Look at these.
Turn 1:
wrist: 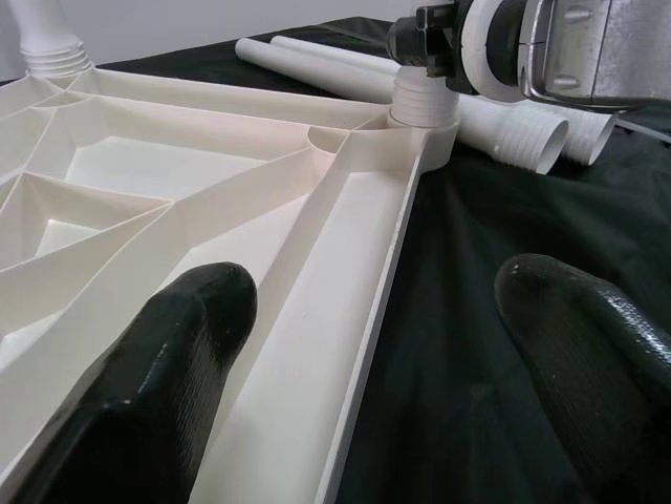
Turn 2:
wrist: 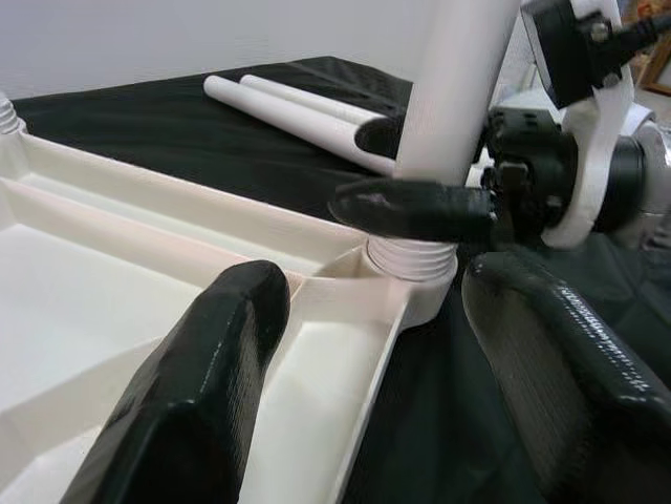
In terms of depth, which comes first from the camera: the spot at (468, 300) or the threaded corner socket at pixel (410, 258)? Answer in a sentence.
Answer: The nearer one is the spot at (468, 300).
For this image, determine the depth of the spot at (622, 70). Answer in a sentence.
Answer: It's about 15.7 cm away.
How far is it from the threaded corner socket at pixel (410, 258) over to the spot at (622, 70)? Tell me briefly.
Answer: Around 11.4 cm, point to point.
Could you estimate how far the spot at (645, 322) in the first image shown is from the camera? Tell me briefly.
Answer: Estimated at 6.6 cm.
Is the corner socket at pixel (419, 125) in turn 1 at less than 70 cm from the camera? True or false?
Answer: true
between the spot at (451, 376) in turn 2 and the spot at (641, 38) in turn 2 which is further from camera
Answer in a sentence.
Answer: It's the spot at (451, 376) in turn 2.
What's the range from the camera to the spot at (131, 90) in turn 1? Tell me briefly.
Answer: About 35.0 cm.
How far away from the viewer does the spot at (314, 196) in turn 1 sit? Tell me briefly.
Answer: Somewhere near 24.2 cm.
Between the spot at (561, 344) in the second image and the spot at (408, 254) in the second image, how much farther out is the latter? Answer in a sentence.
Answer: It's 15.0 cm farther away.
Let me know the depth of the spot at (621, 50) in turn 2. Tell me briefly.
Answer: Depth: 15.2 cm.
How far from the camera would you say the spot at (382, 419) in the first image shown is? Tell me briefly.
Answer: Close to 17.6 cm.
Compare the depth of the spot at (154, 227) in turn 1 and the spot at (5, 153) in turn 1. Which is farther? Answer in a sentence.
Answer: The spot at (5, 153) in turn 1 is farther.
